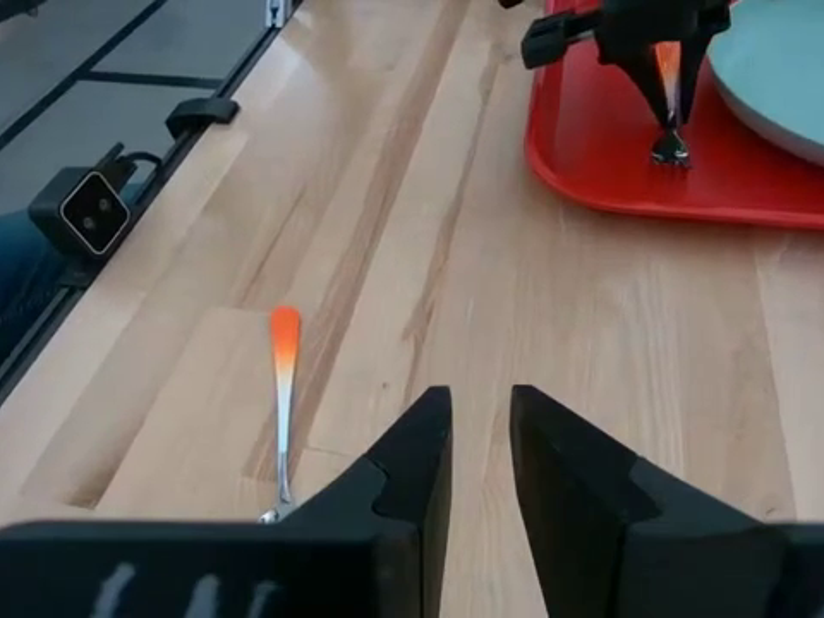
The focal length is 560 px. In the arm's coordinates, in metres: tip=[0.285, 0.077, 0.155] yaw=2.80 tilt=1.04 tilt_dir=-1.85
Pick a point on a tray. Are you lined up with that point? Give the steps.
Tray: pixel (752, 186)
Going straight down, the gripper lands at: (487, 597)
Error right in the picture ≈ 0.193 m
Error up in the picture ≈ 0.244 m
Picture right, in the arm's axes = (cos(yaw), sin(yaw)) = (cos(2.80), sin(2.80)) = (-0.942, 0.335)
Picture up, in the arm's axes = (-sin(yaw), cos(yaw)) = (-0.335, -0.942)
Move = error right × picture right + error up × picture up = 0.193 × (-0.942, 0.335) + 0.244 × (-0.335, -0.942) = (-0.264, -0.165) m
Target = tip + move = (0.285, 0.077) + (-0.264, -0.165) = (0.021, -0.088) m
Distance to move = √((-0.264)² + (-0.165)²) = 0.311 m
Lined up (within 0.02 m)? 0.311 ≥ 0.02, so no
